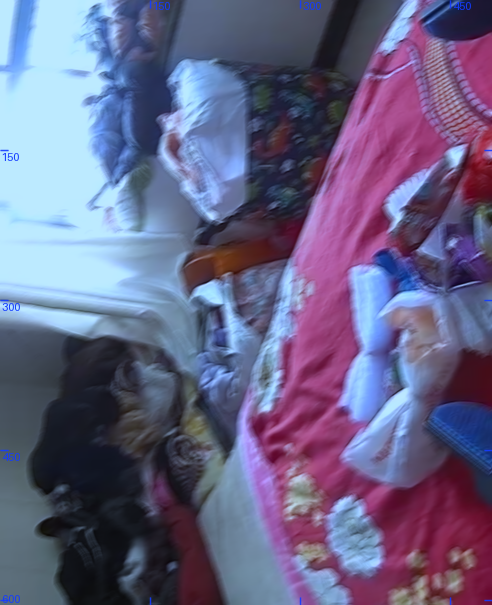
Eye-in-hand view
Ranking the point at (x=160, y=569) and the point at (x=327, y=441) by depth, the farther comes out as the point at (x=160, y=569).
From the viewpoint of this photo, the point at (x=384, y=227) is 0.42 meters away.
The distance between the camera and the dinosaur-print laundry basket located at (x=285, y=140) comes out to 1.23 meters.
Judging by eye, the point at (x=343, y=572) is 0.47 meters from the camera.
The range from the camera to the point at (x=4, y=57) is 1.83 meters.
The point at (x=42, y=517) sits 1.99 meters from the camera.
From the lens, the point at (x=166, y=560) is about 1.43 meters away.
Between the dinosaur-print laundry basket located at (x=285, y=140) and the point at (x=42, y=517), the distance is 2.18 meters.
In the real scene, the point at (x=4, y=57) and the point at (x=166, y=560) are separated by 2.41 meters, point to point.
